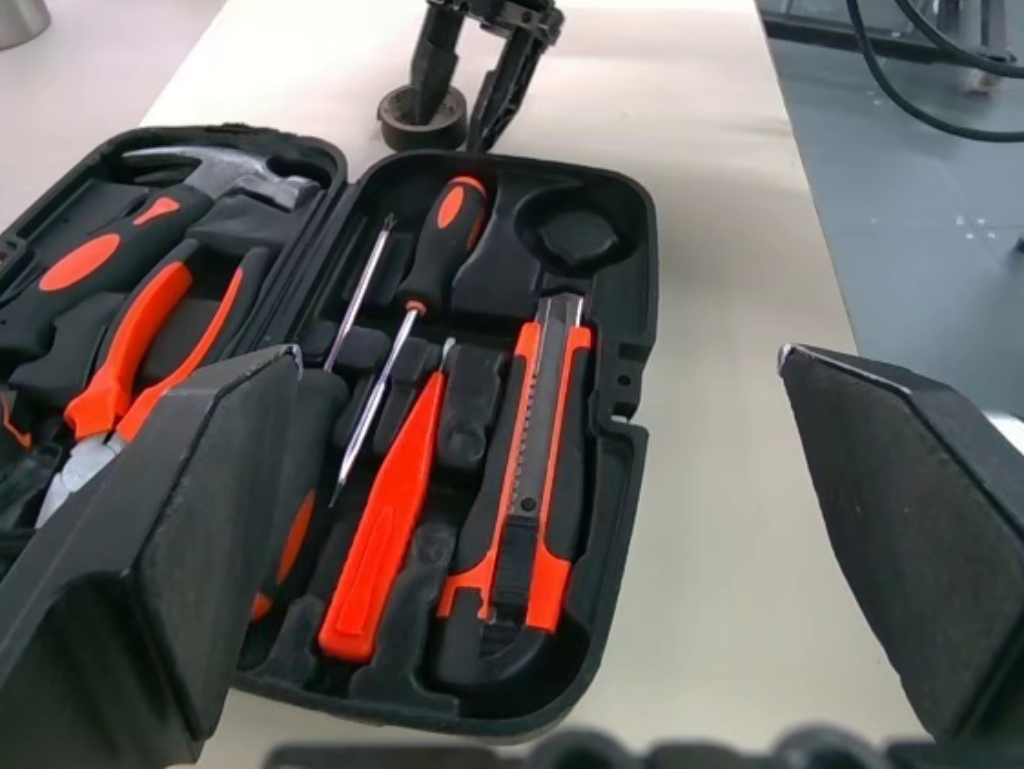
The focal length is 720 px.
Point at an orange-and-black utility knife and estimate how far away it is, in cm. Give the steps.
Location: (507, 582)
Opposite edges: (484, 484), (582, 513)
Apparent size = √((582 − 484)² + (513 − 484)²) = 102 px
Physical size ≈ 3.4 cm
Depth = focal length × physical size ÷ apparent size = 720 × 3.4 ÷ 102 = 24.0 cm
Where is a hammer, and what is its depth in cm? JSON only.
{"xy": [113, 259], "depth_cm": 30.6}
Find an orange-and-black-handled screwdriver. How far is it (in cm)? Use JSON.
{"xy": [454, 223], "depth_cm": 31.9}
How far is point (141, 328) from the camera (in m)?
0.284
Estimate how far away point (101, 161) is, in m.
0.359
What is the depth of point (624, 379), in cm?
26.1
